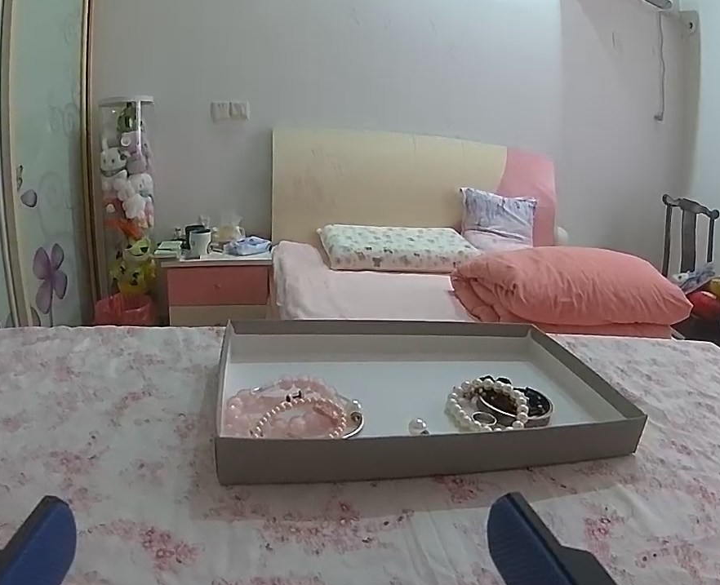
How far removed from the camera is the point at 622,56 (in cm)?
259.1

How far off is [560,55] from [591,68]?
0.773 feet

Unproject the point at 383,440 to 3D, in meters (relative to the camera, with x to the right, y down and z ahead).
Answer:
(0.016, 0.090, 0.299)

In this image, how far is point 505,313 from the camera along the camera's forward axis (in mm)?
1485

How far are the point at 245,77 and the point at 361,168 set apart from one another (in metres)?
0.718

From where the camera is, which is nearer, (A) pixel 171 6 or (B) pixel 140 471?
(B) pixel 140 471

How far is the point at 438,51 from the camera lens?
2387mm

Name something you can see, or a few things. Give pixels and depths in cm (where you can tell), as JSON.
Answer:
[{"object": "pink floral cloth", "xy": [122, 450], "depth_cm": 30.9}, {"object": "nightstand", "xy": [215, 287], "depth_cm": 211.3}, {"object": "pink quilt", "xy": [571, 291], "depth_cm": 138.9}, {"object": "white pearl bracelet", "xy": [481, 401]}, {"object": "grey shallow tray", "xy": [428, 462], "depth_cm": 31.2}]

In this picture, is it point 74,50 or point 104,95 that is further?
point 104,95

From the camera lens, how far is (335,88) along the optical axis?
2339 millimetres

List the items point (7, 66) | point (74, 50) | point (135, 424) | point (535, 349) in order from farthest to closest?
1. point (74, 50)
2. point (7, 66)
3. point (535, 349)
4. point (135, 424)

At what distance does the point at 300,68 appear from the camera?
227.5 cm

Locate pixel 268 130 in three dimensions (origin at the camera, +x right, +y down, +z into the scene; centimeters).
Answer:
(-41.7, -79.8, 232.5)

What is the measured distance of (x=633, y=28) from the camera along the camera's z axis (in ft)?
8.379

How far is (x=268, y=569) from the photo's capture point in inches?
8.94

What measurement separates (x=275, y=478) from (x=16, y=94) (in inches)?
67.79

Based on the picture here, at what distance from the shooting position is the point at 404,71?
238.1cm

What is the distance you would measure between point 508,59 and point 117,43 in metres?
2.004
